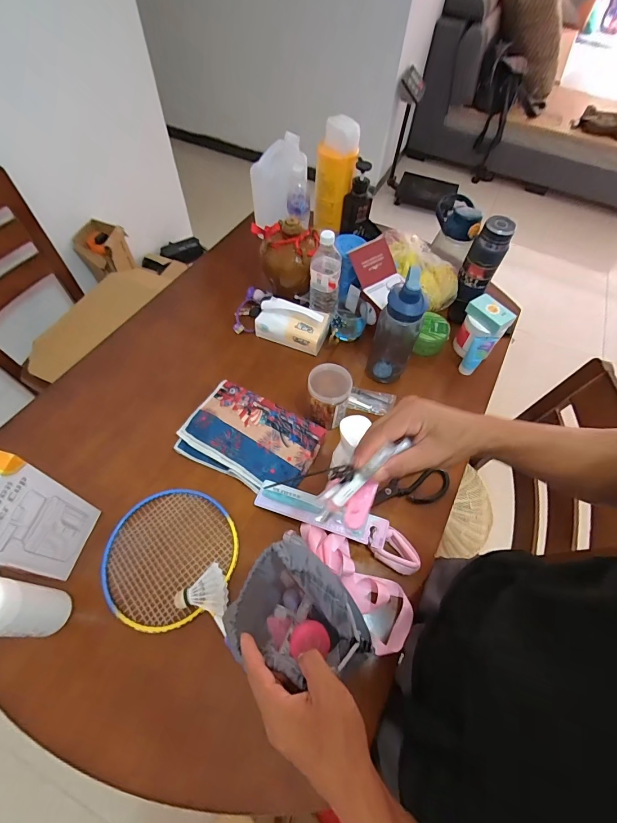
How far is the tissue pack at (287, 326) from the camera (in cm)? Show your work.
Endpoints: (257, 315), (325, 338)
Physical size ~ 16.9 cm
Size in pixels = sqrt((325 - 257)**2 + (338 - 315)**2) = 72 px
Focal length ~ 370 px
Depth = focal length * physical size / size in pixels = 370 * 16.9 / 72 = 86.8 cm
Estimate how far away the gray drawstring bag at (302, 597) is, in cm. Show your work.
Endpoints: (260, 553), (361, 661)
Physical size ~ 17.9 cm
Size in pixels = sqrt((361 - 260)**2 + (661 - 553)**2) = 148 px
Depth = focal length * physical size / size in pixels = 370 * 17.9 / 148 = 44.7 cm
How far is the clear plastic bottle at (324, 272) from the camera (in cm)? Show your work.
Endpoints: (329, 229), (321, 312)
Physical size ~ 19.0 cm
Size in pixels = sqrt((329 - 321)**2 + (312 - 229)**2) = 83 px
Depth = focal length * physical size / size in pixels = 370 * 19.0 / 83 = 84.7 cm
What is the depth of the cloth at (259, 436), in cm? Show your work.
Endpoints: (194, 411), (308, 470)
Physical size ~ 25.9 cm
Size in pixels = sqrt((308 - 194)**2 + (470 - 411)**2) = 128 px
Depth = focal length * physical size / size in pixels = 370 * 25.9 / 128 = 74.9 cm
